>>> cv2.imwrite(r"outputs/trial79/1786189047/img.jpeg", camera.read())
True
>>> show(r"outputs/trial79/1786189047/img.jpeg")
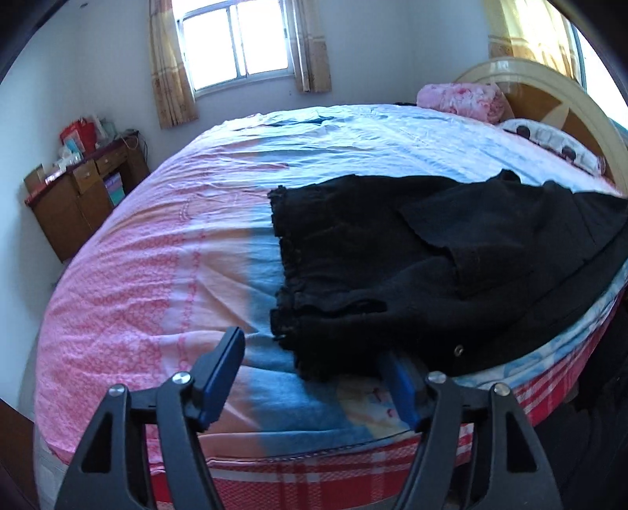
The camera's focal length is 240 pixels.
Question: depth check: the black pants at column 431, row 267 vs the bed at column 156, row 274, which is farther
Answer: bed

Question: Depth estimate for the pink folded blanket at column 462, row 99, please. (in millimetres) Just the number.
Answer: 913

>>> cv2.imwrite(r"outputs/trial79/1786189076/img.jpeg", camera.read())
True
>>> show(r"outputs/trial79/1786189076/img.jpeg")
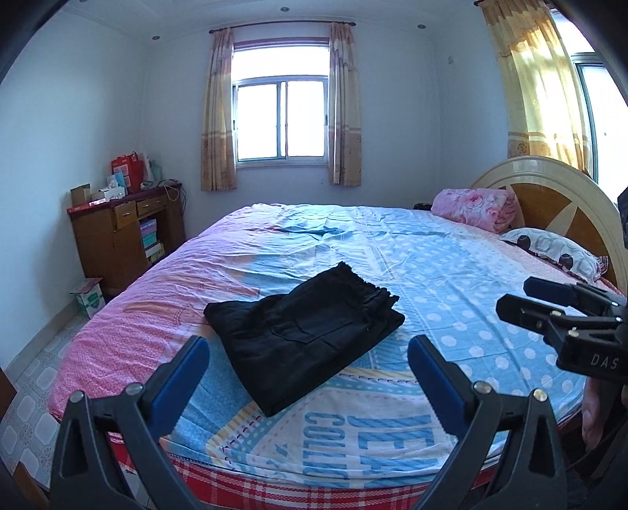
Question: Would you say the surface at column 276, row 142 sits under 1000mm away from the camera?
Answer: no

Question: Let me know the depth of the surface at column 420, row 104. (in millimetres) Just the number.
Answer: 1943

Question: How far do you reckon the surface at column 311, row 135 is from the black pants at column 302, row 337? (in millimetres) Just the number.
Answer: 2383

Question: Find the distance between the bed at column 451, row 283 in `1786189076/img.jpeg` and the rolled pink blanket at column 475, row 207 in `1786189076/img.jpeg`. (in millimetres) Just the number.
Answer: 982

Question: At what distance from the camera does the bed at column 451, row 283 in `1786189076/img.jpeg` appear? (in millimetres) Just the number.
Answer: 543

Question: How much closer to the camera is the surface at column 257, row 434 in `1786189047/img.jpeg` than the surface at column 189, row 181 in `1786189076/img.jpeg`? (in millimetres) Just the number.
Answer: 2134

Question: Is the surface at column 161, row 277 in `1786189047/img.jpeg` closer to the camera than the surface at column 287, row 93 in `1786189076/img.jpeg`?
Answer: yes

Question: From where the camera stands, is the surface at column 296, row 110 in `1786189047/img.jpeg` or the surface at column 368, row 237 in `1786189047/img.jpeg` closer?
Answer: surface at column 368, row 237 in `1786189047/img.jpeg`

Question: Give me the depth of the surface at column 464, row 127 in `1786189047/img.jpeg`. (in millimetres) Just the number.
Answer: 631

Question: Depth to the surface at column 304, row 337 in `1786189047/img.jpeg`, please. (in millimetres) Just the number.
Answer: 103

